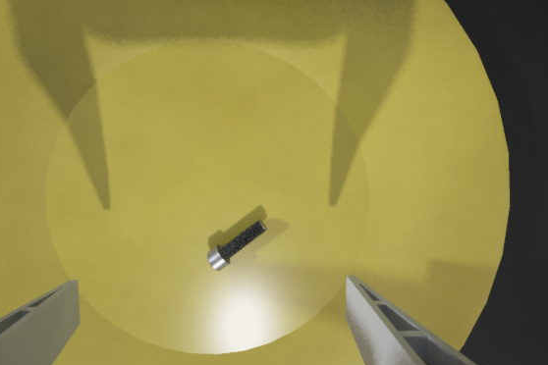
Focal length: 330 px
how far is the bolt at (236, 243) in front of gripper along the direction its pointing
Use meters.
Around 0.027 meters.
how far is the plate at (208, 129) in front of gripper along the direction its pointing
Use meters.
Around 0.032 meters.
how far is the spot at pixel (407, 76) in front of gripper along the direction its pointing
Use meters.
Around 0.023 meters.
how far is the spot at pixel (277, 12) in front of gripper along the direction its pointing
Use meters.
Around 0.025 meters.
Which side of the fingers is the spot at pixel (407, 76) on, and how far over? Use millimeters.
Right 74 millimeters.
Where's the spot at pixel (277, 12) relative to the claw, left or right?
Right.
